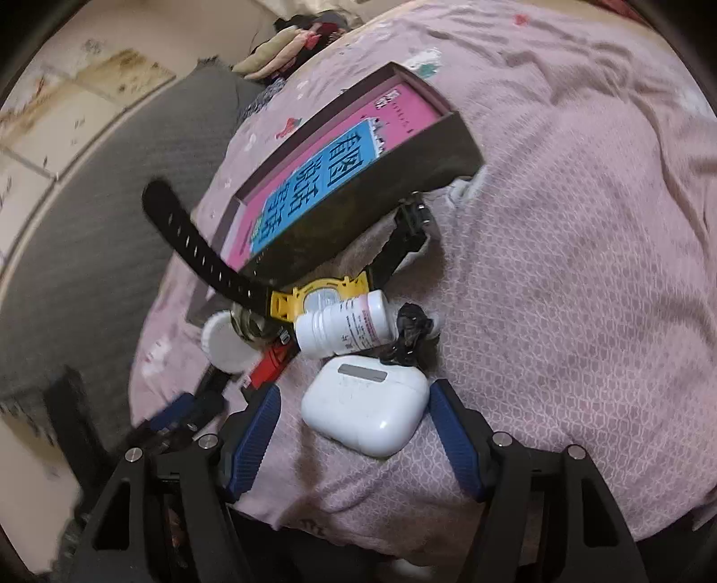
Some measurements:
Operator: Need the farther of point (368, 129) and point (432, 298) from the camera.
Robot: point (368, 129)
Operator: What's the distance to point (460, 281) from the camera position?
Robot: around 4.6 inches
Operator: How far is point (431, 354) from where the picture was taken?
Robot: around 4.5 inches
Operator: Is point (344, 443) less than 9 inches away from where the picture was taken? Answer yes or no.
Robot: yes
Operator: How much distance separates the camera from point (129, 319)?
Robot: around 22.2 inches
Operator: depth of point (437, 149)
Robot: around 4.6 inches
